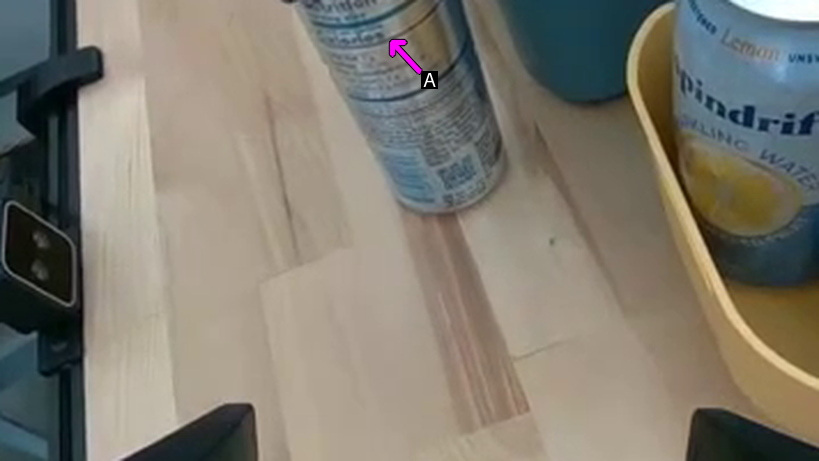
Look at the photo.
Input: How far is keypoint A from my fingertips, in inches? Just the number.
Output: 6.7
